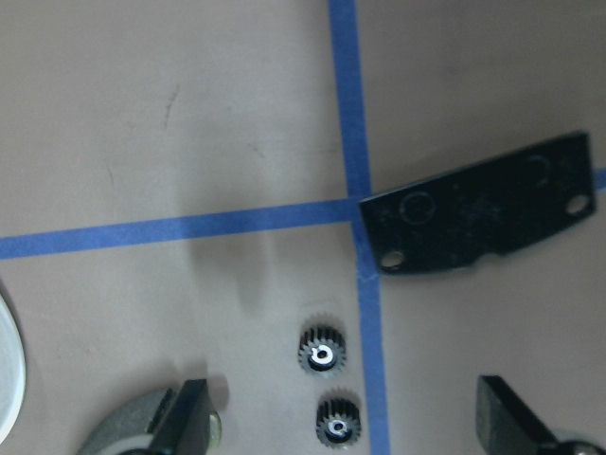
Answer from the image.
estimated depth of pixel 326,307 (cm) = 20.4
distance from camera to pixel 562,337 (cm) = 20.9
pixel 556,260 camera depth (cm) = 19.5
closer: pixel 395,19 or pixel 573,430 = pixel 395,19
pixel 3,350 camera range (cm) = 20.7
